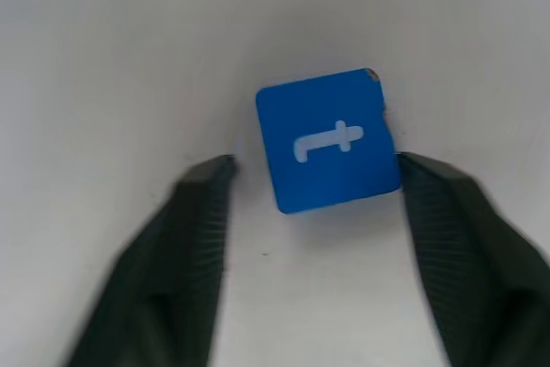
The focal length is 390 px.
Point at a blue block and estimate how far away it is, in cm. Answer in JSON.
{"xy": [330, 154], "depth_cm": 10.0}
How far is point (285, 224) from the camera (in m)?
0.109
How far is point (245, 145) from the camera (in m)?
0.116
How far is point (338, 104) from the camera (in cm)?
10.2
